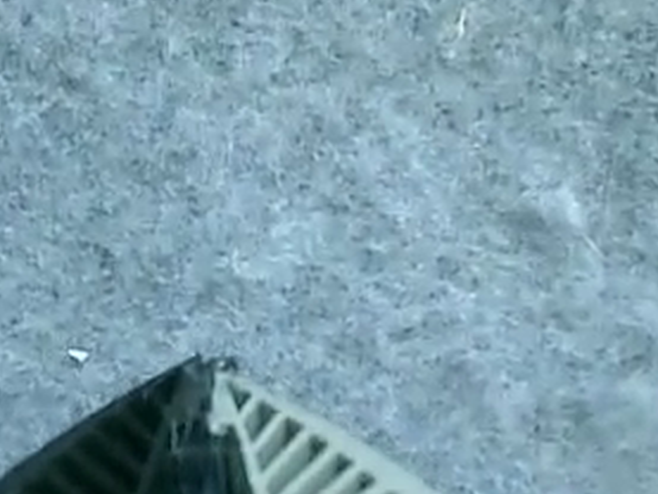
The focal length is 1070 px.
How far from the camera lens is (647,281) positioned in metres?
0.16

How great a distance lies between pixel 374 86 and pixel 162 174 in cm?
3.5

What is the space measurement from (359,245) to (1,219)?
0.186 ft

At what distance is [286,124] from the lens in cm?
16.5

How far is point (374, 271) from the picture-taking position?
0.16 metres

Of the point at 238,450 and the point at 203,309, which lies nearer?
the point at 238,450

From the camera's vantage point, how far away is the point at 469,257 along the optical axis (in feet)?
0.53

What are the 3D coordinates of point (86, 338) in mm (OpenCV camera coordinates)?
(-38, 14, 165)

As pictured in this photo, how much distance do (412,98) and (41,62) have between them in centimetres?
5.8

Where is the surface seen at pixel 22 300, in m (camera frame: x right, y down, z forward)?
(-0.048, 0.008, 0.166)

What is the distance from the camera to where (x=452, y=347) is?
0.16 metres

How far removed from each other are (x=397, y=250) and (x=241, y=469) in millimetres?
57

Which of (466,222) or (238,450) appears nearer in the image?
(238,450)

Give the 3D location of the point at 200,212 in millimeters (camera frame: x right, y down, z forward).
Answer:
(-20, -5, 165)

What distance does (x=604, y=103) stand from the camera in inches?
6.39

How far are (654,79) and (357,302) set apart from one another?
5.5cm

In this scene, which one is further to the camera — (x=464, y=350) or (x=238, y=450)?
(x=464, y=350)

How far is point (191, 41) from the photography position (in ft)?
0.54

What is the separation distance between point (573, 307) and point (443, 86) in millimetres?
38

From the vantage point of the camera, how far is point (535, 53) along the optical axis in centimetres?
16.3

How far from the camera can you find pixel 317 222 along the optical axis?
164 millimetres
